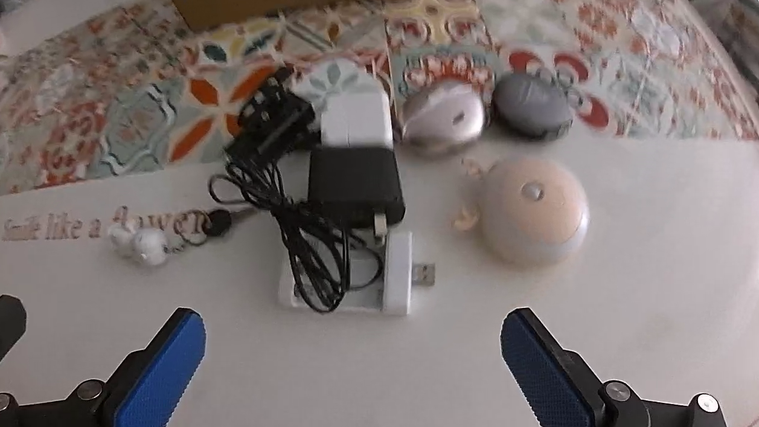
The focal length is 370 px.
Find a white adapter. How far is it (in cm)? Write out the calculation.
Location: (356, 120)
Edge pixels: (320, 120), (390, 117)
Size in pixels = sqrt((390 - 320)^2 + (120 - 117)^2) = 70 px
True size ≈ 4.5 cm
Depth = focal length * true size / size in pixels = 370 * 4.5 / 70 = 23.8 cm
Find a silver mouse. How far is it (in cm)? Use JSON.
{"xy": [442, 120], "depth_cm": 22.4}
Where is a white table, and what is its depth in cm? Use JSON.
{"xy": [407, 424], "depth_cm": 18.3}
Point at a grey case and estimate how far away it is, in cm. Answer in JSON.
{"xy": [531, 105], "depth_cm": 22.4}
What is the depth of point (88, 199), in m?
0.269
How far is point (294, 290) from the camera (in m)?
0.212
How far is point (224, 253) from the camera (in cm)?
23.5
